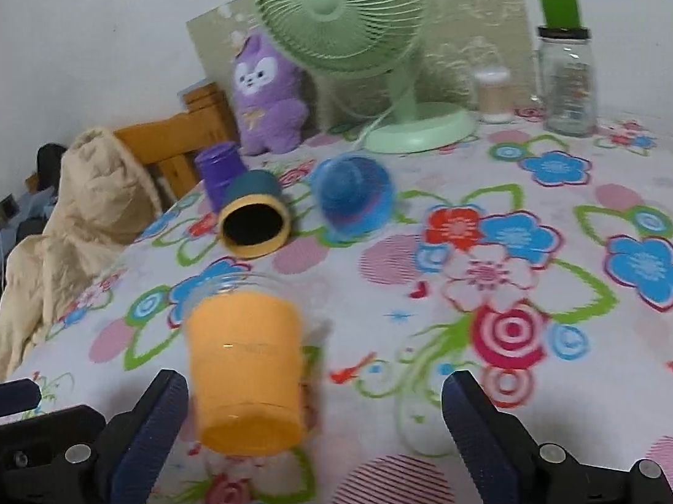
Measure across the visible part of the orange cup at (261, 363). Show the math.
True span ≈ 5.8 cm
Edges: (190, 365), (303, 363)
Apparent span = √((303 − 190)² + (365 − 363)²) = 113 px
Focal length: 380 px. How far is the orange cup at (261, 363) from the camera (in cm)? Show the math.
Distance = focal length × true span / apparent span = 380 × 5.8 / 113 = 19.5 cm
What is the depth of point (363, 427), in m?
0.188
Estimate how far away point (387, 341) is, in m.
0.230
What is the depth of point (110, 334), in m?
0.332
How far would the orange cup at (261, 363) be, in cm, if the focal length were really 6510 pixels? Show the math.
Distance = focal length × true span / apparent span = 6510 × 5.8 / 113 = 334.1 cm
